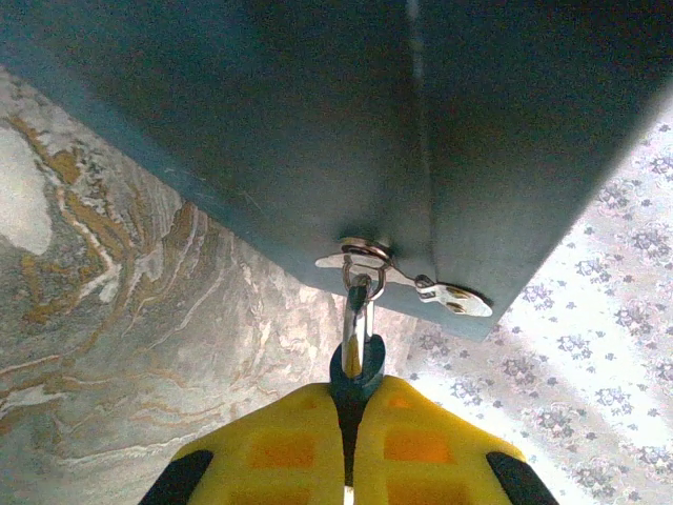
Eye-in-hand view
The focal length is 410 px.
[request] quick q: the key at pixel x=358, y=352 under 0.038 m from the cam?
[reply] no
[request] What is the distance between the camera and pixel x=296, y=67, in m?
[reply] 0.045
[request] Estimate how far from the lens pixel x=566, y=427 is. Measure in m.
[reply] 0.593
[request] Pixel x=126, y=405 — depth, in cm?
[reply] 9.4
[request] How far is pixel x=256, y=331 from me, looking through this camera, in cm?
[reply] 14.5
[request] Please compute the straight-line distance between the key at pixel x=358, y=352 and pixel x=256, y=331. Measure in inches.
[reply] 2.8
